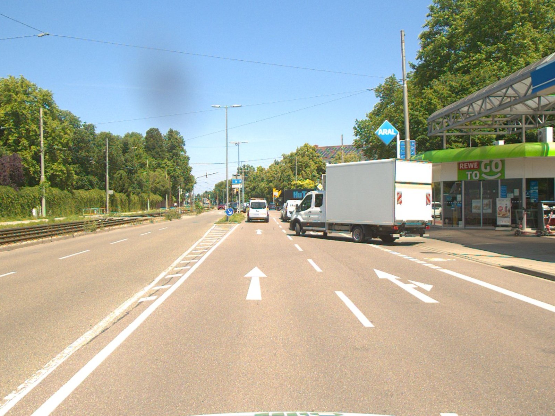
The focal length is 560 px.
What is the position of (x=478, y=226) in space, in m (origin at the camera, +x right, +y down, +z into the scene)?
(10.32, 0.91, 28.87)

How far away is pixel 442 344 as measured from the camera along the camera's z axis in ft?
21.0

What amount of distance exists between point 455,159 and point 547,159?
4.20m

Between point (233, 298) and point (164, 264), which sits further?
point (164, 264)

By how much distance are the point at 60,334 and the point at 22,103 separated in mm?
60675

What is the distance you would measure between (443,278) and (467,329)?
5.17 m

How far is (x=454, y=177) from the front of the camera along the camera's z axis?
1164 inches

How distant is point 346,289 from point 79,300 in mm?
4661

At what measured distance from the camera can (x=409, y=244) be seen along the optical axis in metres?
23.3

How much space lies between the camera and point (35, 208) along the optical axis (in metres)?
54.1

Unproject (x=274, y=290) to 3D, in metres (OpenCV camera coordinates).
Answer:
(-0.05, 1.44, 10.25)

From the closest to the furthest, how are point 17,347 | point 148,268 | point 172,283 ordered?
point 17,347, point 172,283, point 148,268

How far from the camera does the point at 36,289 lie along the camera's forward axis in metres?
10.4

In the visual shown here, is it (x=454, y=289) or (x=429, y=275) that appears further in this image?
(x=429, y=275)

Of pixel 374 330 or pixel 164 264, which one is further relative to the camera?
pixel 164 264

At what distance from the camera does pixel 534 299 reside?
947 cm

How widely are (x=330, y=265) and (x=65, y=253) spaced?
9.06 m

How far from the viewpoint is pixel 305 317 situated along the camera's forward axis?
7.77 meters

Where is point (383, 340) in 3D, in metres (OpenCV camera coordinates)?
(1.21, 1.44, 6.41)

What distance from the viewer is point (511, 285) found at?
1103 cm

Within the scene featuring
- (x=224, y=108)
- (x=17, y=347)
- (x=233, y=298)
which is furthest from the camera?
(x=224, y=108)

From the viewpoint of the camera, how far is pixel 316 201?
26938 millimetres

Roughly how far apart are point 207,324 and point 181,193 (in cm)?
6050
